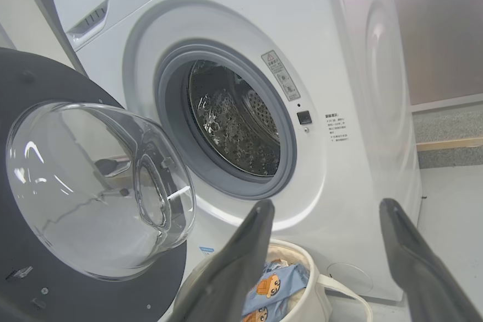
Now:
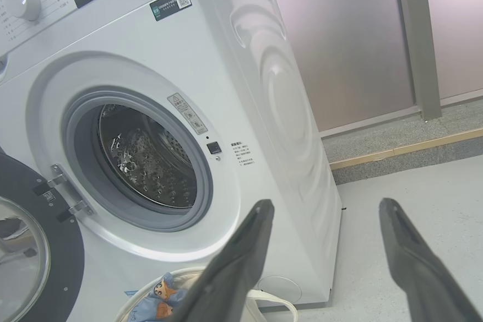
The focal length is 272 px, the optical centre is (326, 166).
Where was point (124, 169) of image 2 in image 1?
[208, 129]
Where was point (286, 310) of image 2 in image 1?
[354, 300]
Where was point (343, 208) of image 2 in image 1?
[423, 197]
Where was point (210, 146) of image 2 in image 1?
[300, 115]
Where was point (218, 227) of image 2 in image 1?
[296, 201]
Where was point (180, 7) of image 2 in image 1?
out of view
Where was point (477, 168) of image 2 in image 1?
out of view
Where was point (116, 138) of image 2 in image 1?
[203, 97]
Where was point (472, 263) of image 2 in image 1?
out of view
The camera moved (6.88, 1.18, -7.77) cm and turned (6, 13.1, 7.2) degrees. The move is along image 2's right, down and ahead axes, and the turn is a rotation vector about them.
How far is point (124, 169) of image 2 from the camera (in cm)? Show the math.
Match in image 1: (208, 129)
Lens distortion: small
Corrected for the turn = (208, 129) rotated by (-6, -13.1, -7.2) degrees = (123, 176)
Shift in y = 176 − 169 = 7 px, too small to triangulate
Depth ≈ 68.0 cm
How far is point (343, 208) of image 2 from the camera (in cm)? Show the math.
Match in image 1: (423, 197)
Lens distortion: small
Corrected for the turn = (423, 197) rotated by (-6, -13.1, -7.2) degrees = (363, 216)
Shift in x = 363 − 343 = 20 px
Pixels from centre = 363 − 326 = 37 px
Depth = (focal length × move right − pixels from centre × move ahead) ÷ shift = (272 × 6.88 − 37 × (-7.77)) ÷ 20 = (1871.36 − (-287.49)) ÷ 20 = 2158.85 ÷ 20 = 107.9 cm
